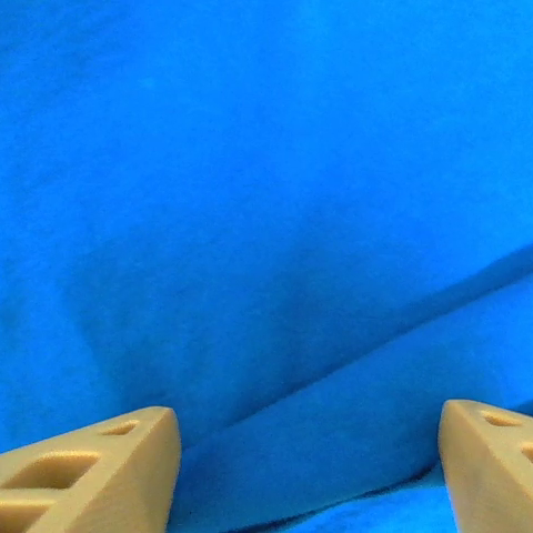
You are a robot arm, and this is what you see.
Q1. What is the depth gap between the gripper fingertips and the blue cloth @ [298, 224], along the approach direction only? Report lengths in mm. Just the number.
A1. 18

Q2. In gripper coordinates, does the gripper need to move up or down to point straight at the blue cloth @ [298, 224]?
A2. up

